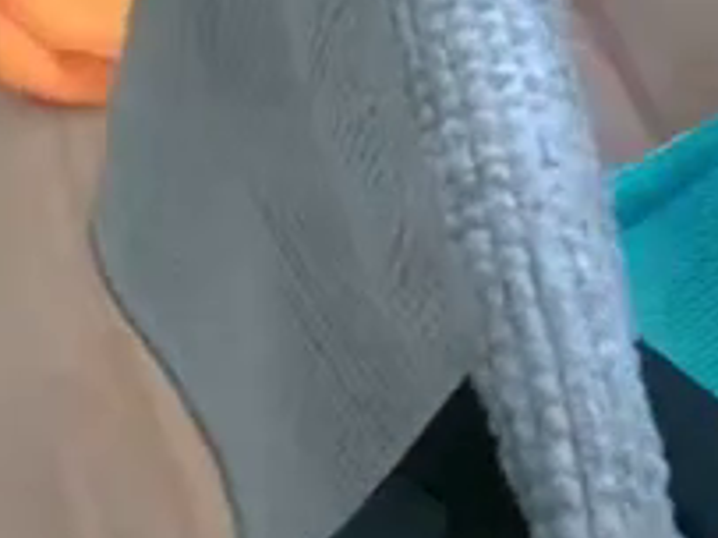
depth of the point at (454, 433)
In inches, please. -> 3.2 inches.
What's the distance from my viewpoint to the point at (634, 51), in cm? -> 28.4 centimeters.
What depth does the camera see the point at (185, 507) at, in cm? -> 29.9 centimeters.
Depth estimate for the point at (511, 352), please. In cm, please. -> 7.2 centimeters.
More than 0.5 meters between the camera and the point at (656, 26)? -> Nope.
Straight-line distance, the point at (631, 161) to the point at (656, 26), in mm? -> 38 millimeters.
